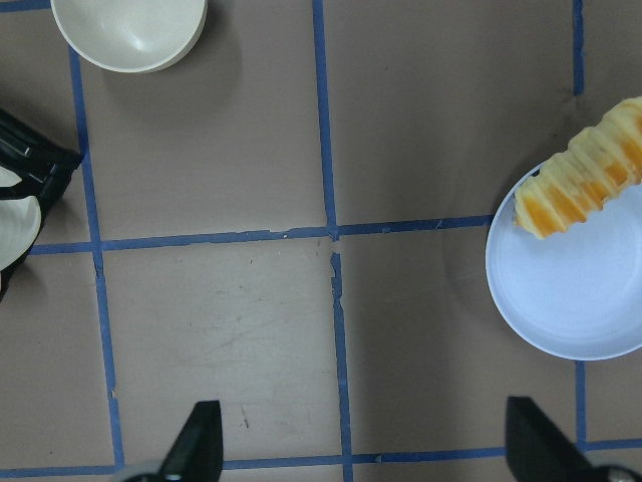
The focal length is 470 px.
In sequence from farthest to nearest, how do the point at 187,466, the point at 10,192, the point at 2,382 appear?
the point at 2,382 > the point at 10,192 > the point at 187,466

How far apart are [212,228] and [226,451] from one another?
0.23 m

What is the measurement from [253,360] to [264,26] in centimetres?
33.1

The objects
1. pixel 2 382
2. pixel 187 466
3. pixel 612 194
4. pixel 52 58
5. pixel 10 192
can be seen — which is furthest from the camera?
pixel 2 382

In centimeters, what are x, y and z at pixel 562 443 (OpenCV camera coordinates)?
(6.0, 5.0, 11.7)

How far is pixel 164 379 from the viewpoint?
483 mm

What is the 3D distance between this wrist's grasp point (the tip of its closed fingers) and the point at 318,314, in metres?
0.31

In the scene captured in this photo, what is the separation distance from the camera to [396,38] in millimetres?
445

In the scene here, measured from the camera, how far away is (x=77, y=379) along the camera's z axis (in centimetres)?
48.6

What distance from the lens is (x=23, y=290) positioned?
47.8 cm

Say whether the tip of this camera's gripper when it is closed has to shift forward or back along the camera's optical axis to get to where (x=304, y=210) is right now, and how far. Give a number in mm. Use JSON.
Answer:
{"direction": "forward", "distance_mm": 303}

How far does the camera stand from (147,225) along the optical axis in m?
0.47

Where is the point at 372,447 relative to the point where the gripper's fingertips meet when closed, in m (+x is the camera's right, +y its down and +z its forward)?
(0.039, 0.155, 0.324)

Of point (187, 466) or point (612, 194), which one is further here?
point (612, 194)

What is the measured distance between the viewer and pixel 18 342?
1.586ft

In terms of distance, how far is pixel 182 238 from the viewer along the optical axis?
0.47 metres

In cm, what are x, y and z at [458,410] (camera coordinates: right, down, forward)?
(13.9, 17.2, 47.8)

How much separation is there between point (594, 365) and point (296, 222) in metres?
0.34

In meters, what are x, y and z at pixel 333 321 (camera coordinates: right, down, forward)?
(0.010, 0.080, 0.473)

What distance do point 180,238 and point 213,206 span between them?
0.05 meters

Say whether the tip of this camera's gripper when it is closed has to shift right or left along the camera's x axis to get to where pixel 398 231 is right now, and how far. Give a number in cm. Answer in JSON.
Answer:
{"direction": "right", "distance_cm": 6.2}

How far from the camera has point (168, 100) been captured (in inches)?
17.96

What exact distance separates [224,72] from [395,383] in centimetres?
35.4

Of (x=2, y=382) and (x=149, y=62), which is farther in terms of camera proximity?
(x=2, y=382)

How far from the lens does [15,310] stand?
48.0cm

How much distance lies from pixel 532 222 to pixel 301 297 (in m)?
0.23

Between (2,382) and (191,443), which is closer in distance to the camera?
(191,443)
